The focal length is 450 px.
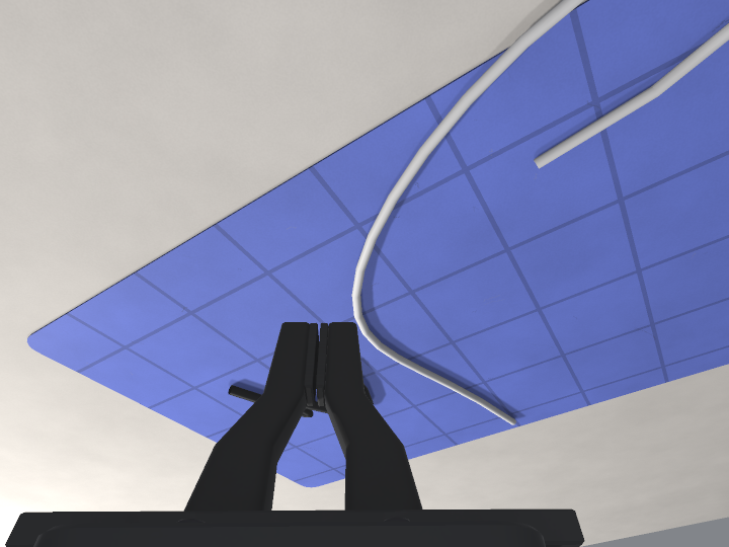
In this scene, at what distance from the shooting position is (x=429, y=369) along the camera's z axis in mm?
270

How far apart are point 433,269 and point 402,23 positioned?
0.353 ft

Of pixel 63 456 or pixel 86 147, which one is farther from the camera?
pixel 63 456

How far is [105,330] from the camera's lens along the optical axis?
0.763ft

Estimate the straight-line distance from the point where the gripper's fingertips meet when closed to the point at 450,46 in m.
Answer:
0.10

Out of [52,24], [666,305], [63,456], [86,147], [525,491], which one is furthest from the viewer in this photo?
[525,491]

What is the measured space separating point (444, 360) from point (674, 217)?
0.14 m

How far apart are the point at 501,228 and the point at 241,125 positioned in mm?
116

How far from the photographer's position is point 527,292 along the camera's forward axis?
0.742 ft

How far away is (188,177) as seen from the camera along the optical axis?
0.17m

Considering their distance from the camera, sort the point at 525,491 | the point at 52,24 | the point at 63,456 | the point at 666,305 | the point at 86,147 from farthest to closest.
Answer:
the point at 525,491, the point at 63,456, the point at 666,305, the point at 86,147, the point at 52,24

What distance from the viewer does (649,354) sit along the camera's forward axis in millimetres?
269

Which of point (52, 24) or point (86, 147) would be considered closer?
point (52, 24)

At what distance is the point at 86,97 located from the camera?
15.1cm

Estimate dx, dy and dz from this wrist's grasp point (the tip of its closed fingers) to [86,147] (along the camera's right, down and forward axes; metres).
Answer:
(-0.089, -0.063, 0.037)

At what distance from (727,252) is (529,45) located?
154 mm

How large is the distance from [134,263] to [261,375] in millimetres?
101

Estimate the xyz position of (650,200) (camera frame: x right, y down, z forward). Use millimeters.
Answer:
(121, -31, 189)

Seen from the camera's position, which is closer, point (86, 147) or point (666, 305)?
point (86, 147)

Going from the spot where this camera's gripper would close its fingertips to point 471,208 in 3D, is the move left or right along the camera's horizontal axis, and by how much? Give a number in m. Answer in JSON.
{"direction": "right", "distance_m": 0.058}

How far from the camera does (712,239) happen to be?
207mm

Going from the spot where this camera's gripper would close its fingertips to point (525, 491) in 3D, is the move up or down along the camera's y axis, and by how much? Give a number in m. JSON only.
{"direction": "down", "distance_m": 0.189}

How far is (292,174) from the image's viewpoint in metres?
0.17

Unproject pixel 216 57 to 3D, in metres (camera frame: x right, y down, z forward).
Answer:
(-0.048, -0.069, 0.144)

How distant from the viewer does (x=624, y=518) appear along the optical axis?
488 mm

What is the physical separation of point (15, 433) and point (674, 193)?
41.0 cm

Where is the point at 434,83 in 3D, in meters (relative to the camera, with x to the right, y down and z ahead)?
(0.024, -0.065, 0.153)
